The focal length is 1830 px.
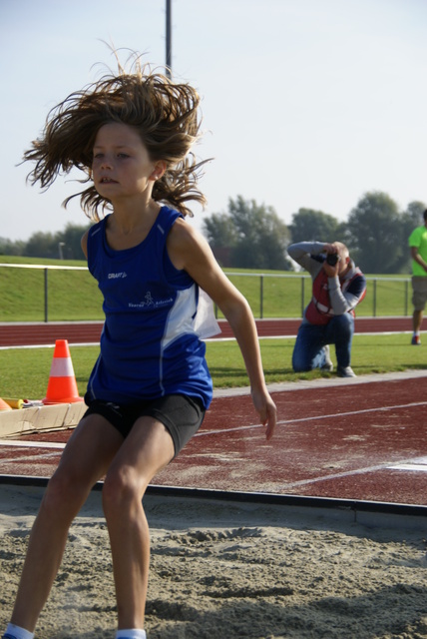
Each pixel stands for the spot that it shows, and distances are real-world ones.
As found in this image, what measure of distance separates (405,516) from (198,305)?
269 centimetres

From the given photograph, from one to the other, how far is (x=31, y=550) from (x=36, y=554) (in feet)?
0.15

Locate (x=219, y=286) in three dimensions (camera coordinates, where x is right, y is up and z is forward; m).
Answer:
(0.02, 0.12, 6.75)

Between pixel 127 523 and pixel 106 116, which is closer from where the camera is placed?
pixel 127 523

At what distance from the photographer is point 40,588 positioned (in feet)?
19.9

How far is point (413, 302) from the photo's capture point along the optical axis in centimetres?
3257

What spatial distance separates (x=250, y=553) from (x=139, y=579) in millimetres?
2383

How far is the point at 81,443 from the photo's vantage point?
21.1 feet

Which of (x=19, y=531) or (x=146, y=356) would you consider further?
(x=19, y=531)

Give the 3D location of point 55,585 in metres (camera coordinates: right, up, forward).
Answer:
(-0.64, -1.08, 7.44)

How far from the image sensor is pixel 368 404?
18.7 m

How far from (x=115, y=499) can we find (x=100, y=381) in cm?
107

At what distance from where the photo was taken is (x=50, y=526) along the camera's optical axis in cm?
618

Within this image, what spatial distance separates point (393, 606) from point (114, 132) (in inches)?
81.1

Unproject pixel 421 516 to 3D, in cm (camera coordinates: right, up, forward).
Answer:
(104, -99, 913)

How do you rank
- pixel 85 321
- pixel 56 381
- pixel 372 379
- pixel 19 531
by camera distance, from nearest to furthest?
1. pixel 19 531
2. pixel 56 381
3. pixel 372 379
4. pixel 85 321

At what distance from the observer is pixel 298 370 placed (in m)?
24.6

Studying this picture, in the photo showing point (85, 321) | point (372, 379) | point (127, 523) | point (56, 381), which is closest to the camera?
point (127, 523)

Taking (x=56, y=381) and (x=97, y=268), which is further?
(x=56, y=381)

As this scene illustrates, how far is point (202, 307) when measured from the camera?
696cm

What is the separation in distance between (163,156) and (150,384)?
3.35ft

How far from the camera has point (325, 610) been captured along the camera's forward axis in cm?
674

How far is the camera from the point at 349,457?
12.7 meters
